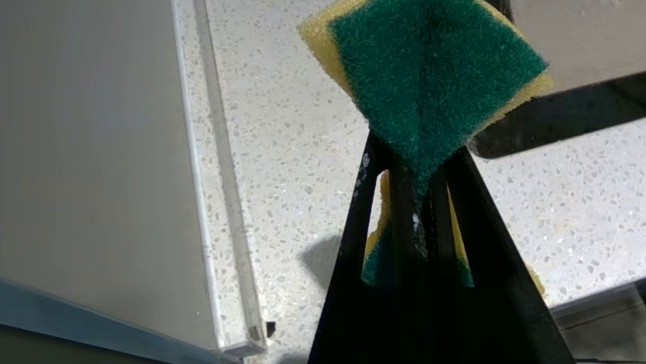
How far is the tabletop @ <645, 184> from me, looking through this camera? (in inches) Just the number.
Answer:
11.7
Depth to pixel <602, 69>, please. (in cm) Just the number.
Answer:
34.4
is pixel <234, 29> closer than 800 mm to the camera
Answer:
yes
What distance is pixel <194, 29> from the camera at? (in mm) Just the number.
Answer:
386
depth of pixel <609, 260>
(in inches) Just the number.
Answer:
11.2
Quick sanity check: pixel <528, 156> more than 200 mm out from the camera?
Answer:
yes
